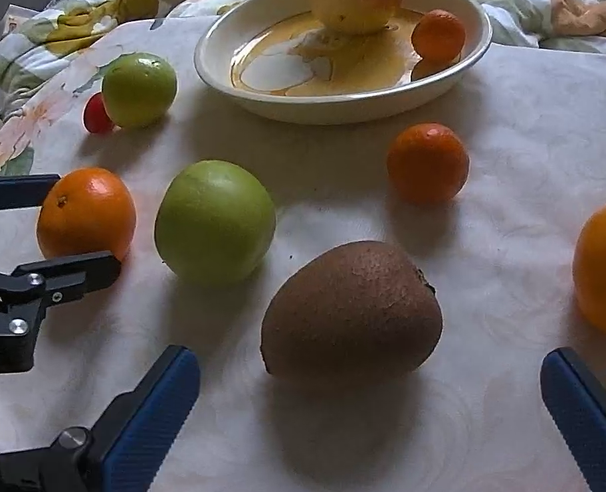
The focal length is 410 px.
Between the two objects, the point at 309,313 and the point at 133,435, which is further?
the point at 309,313

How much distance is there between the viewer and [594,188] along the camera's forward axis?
6.80 inches

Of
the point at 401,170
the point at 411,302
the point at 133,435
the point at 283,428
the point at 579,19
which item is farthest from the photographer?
the point at 579,19

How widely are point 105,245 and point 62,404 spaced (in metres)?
0.082

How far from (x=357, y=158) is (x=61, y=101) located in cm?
31.4

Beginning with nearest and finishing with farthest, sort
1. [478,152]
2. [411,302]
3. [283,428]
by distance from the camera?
[411,302] < [283,428] < [478,152]

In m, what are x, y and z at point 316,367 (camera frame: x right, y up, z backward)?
(0.004, -0.039, -0.127)

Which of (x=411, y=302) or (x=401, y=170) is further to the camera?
(x=401, y=170)

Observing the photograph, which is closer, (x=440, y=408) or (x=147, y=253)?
(x=440, y=408)

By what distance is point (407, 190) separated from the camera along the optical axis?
17.7cm

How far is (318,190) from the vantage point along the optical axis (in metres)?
0.205

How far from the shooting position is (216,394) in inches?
6.16

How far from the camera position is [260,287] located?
18.0 cm

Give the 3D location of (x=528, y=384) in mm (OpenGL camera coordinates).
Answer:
(84, -54, -133)

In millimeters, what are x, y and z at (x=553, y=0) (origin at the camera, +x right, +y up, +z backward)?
(449, 465, -552)

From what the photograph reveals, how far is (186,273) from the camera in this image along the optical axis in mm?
163

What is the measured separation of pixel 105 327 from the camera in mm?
184

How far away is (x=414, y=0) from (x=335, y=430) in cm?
31.2

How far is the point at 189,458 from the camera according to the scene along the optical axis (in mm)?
143

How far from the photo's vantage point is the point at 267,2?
0.974ft

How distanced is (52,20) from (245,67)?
36.93 inches

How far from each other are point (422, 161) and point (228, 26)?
206mm

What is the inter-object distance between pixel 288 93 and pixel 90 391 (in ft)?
0.671
